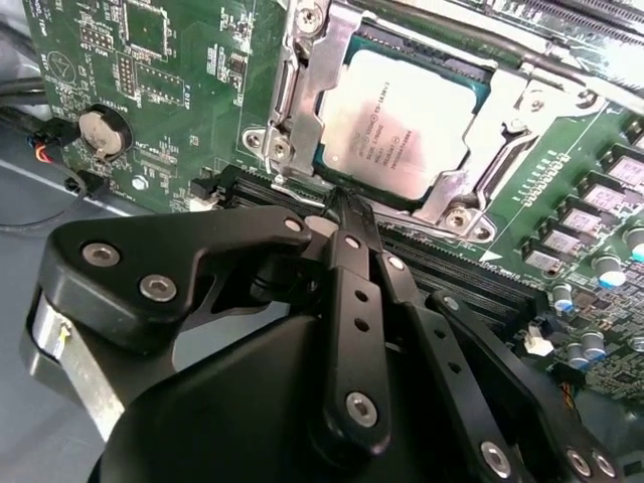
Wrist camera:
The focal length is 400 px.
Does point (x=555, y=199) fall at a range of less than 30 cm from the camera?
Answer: yes
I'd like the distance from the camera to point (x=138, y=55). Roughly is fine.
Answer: Point (x=138, y=55) is at a depth of 15 cm.
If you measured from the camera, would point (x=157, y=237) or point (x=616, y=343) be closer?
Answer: For point (x=157, y=237) versus point (x=616, y=343), closer to the camera is point (x=157, y=237).
